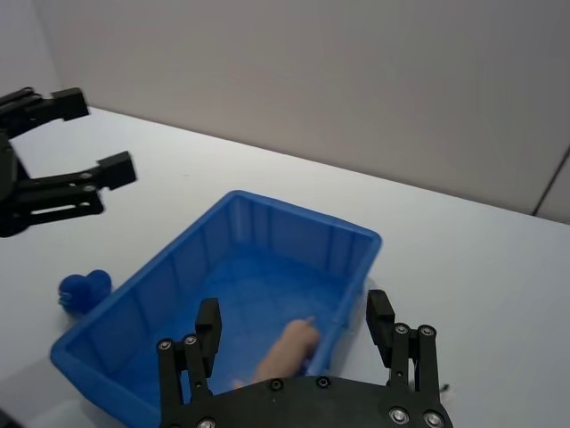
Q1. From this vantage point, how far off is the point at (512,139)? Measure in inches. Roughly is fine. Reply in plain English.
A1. The estimated depth of the point at (512,139) from the camera is 18 inches.

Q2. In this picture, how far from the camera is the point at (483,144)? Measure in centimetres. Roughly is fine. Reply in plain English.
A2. The range from the camera to the point at (483,144) is 48 centimetres.

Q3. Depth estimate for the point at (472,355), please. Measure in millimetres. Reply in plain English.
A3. Along the camera's viewing axis, the point at (472,355) is 323 millimetres out.

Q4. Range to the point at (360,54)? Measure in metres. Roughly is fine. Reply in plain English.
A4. The point at (360,54) lies at roughly 0.49 metres from the camera.

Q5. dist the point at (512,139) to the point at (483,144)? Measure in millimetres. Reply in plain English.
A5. Going straight from the point at (512,139) to the point at (483,144) covers 34 millimetres.

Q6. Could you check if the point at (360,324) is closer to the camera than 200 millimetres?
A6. No

